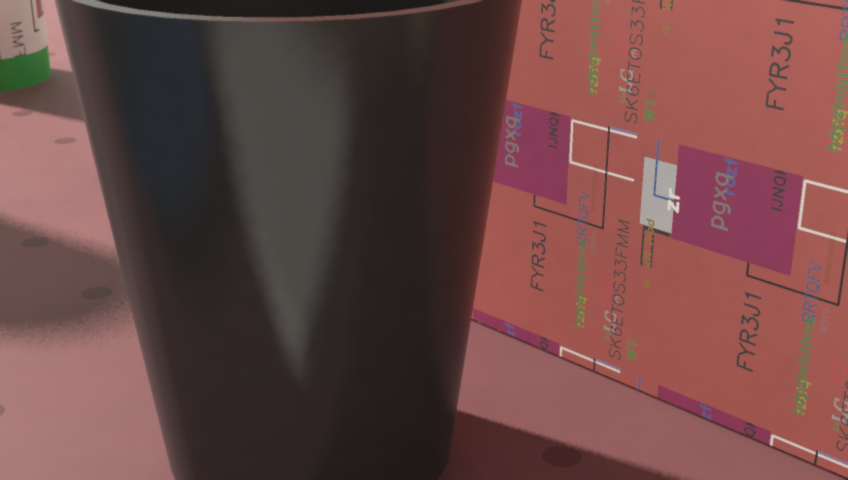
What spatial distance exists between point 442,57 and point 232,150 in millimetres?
39

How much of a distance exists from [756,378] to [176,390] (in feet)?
0.422

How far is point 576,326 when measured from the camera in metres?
0.309

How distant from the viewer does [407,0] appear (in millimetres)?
273

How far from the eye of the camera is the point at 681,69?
0.266 m

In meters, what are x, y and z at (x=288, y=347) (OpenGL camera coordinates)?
(-0.025, -0.020, -0.225)

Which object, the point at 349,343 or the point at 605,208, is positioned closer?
the point at 349,343

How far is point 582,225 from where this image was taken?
299 mm

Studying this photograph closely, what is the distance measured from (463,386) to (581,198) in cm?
5.5

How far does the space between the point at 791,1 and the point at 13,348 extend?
213 millimetres

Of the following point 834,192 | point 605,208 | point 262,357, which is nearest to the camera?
point 262,357

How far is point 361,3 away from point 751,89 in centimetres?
8.9

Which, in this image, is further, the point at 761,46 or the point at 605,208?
the point at 605,208

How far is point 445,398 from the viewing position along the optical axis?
0.253m

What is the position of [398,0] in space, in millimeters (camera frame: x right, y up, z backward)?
(-6, 54, -274)

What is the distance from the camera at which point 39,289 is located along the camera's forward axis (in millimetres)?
356

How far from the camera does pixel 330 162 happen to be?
0.208 meters

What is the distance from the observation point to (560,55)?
289mm

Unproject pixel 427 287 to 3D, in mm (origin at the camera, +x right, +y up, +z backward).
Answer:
(1, -9, -231)

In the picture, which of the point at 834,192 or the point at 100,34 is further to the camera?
the point at 834,192

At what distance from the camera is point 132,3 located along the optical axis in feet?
0.845

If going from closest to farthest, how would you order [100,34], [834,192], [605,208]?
[100,34]
[834,192]
[605,208]

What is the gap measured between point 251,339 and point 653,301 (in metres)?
0.108
